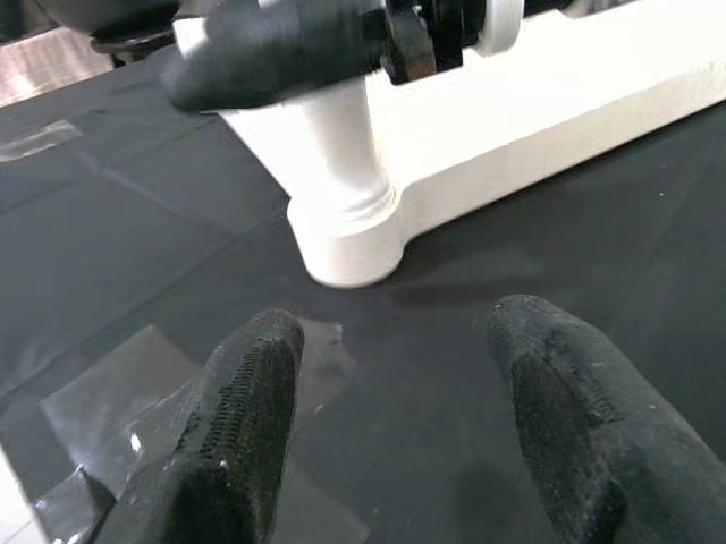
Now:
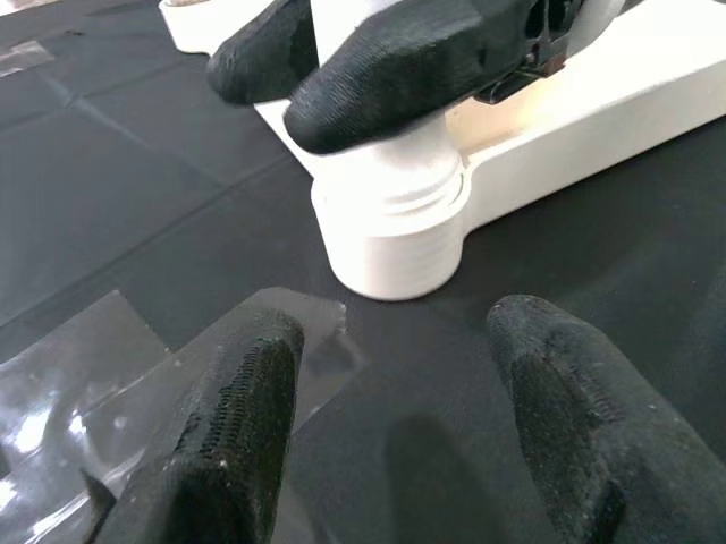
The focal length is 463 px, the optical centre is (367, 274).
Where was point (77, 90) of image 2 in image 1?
[104, 160]
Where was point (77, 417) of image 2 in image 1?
[126, 425]
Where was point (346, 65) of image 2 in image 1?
moved
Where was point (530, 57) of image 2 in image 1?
moved
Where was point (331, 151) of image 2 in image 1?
moved
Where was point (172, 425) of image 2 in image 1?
on the gripper
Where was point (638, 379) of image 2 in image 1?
on the gripper
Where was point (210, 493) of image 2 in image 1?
on the gripper
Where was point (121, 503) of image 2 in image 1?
on the gripper
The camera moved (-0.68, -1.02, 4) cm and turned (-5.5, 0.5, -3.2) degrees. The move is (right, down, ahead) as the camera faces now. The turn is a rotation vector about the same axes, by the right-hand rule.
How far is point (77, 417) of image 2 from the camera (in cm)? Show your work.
Match in image 1: (126, 425)
Lens distortion: small
With the camera's turn undone = (126, 425) rotated by (5.5, -0.5, 3.2) degrees = (120, 364)
Disparity in y = 364 − 417 = -53 px
Pixels from centre = 364 − 274 = 90 px
Depth = (focal length × move down − pixels from centre × move ahead) / disparity = (463 × (-1.02) − 90 × 4) / (-53) = (-472.26 − 360) / (-53) = -832.26 / (-53) = 15.7 cm
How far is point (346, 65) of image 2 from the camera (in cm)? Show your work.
Match in image 1: it moved, so can't triangulate
Depth by eye ≈ 9.2 cm
